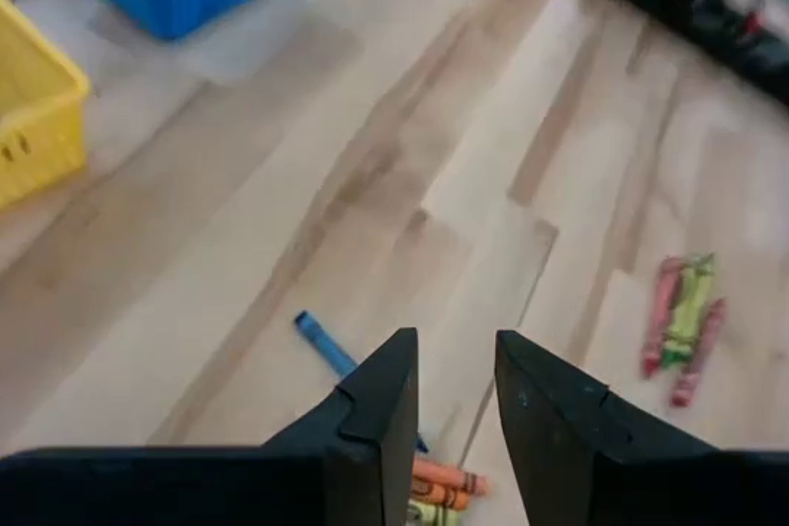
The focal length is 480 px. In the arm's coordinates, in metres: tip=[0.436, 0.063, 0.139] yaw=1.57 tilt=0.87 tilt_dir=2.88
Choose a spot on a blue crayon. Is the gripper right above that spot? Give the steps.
Blue crayon: pixel (313, 330)
Spot straight below the gripper: (353, 433)
Error right in the image ≈ -0.024 m
Error up in the image ≈ 0.047 m
Image right, in the arm's axes = (cos(yaw), sin(yaw)) = (cos(1.57), sin(1.57)) = (0.001, 1.000)
Image up, in the arm's axes = (-sin(yaw), cos(yaw)) = (-1.000, 0.001)
Move = error right · image right + error up · image up = -0.024 · (0.001, 1.000) + 0.047 · (-1.000, 0.001) = (-0.047, -0.024) m
Goal = tip + move = (0.436, 0.063) + (-0.047, -0.024) = (0.389, 0.039) m
Distance to move = √((-0.047)² + (-0.024)²) = 0.053 m
Lined up (within 0.02 m)? 0.053 ≥ 0.02, so no
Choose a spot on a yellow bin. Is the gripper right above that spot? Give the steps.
Yellow bin: pixel (18, 88)
Spot straight below the gripper: (353, 433)
Error right in the image ≈ -0.182 m
Error up in the image ≈ 0.153 m
Image right, in the arm's axes = (cos(yaw), sin(yaw)) = (cos(1.57), sin(1.57)) = (0.001, 1.000)
Image up, in the arm's axes = (-sin(yaw), cos(yaw)) = (-1.000, 0.001)
Move = error right · image right + error up · image up = -0.182 · (0.001, 1.000) + 0.153 · (-1.000, 0.001) = (-0.153, -0.182) m
Goal = tip + move = (0.436, 0.063) + (-0.153, -0.182) = (0.283, -0.119) m
Distance to move = √((-0.153)² + (-0.182)²) = 0.238 m
Lined up (within 0.02 m)? 0.238 ≥ 0.02, so no
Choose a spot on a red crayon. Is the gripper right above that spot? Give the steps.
Red crayon: pixel (683, 393)
Spot straight below the gripper: (353, 433)
Error right in the image ≈ 0.196 m
Error up in the image ≈ 0.030 m
Image right, in the arm's axes = (cos(yaw), sin(yaw)) = (cos(1.57), sin(1.57)) = (0.001, 1.000)
Image up, in the arm's axes = (-sin(yaw), cos(yaw)) = (-1.000, 0.001)
Move = error right · image right + error up · image up = 0.196 · (0.001, 1.000) + 0.030 · (-1.000, 0.001) = (-0.030, 0.196) m
Goal = tip + move = (0.436, 0.063) + (-0.030, 0.196) = (0.406, 0.259) m
Distance to move = √((-0.030)² + 0.196²) = 0.198 m
Lined up (within 0.02 m)? 0.198 ≥ 0.02, so no
